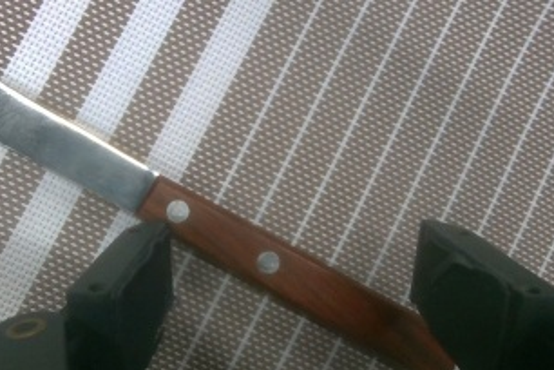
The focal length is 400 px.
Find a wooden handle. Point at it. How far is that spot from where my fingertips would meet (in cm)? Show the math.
Where the fingertips would meet: at (287, 240), depth ≈ 11.2 cm
Wooden handle: at (382, 327), depth ≈ 11.7 cm
Forward = object depth - fingertip depth = 11.7 - 11.2 = 0.5 cm
Right of the fingertips ≈ 2.9 cm
Down from the fingertips ≈ 2.6 cm
Straight-line distance = √(forward² + right² + down²) = √(0.5² + 2.9² + 2.6²) = 3.9 cm
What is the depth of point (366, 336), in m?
0.12
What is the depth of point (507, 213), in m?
0.13
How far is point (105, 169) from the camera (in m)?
0.11
